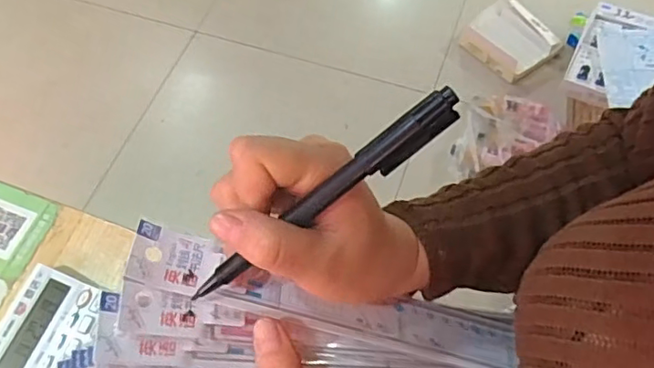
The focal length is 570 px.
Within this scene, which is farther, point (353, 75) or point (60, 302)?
point (353, 75)

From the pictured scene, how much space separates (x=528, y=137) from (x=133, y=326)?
1.435 meters

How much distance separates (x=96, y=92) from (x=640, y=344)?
1.839 m

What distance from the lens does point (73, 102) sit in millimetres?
1802

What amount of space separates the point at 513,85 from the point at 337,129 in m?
0.542

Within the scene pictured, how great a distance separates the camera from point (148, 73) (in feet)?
5.965

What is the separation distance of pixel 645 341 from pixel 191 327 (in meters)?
0.187

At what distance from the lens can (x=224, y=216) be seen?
23.7 centimetres

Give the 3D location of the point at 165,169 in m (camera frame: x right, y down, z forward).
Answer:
(-0.484, -0.044, 1.694)

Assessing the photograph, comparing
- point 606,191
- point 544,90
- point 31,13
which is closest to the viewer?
point 606,191

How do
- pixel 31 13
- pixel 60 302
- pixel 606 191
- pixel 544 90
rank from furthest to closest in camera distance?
pixel 31 13 → pixel 544 90 → pixel 60 302 → pixel 606 191

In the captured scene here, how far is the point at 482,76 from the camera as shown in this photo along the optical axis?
1.729 m

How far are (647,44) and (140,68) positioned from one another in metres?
1.446

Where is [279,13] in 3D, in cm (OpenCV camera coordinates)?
(-17.2, -61.8, 204.7)

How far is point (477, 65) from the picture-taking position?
1.734 metres

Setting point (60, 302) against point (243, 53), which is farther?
point (243, 53)

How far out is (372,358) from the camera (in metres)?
0.300

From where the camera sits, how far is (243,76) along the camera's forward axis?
1.792 metres

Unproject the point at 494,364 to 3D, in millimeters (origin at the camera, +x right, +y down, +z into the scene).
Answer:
(93, 100, 323)

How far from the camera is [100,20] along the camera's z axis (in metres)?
1.939

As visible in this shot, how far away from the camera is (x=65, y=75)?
6.092 feet

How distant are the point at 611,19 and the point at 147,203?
135.0 centimetres

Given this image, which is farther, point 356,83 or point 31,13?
point 31,13
